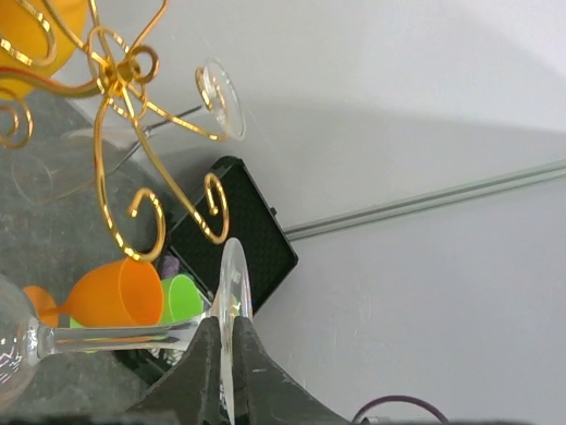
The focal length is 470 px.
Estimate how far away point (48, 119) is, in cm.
68.4
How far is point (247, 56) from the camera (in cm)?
70.9
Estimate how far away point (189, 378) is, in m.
0.09
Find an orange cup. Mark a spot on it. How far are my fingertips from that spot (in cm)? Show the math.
Where the fingertips would meet: at (230, 322), depth: about 14.9 cm
Orange cup: at (115, 299), depth: about 49.2 cm
Ahead = object depth - fingertip depth = 49.2 - 14.9 = 34.3 cm
Right of the fingertips: about -12.5 cm
Down from the fingertips: about 1.9 cm
Total distance = sqrt(ahead^2 + right^2 + down^2) = sqrt(34.3^2 + (-12.5)^2 + 1.9^2) = 36.6 cm
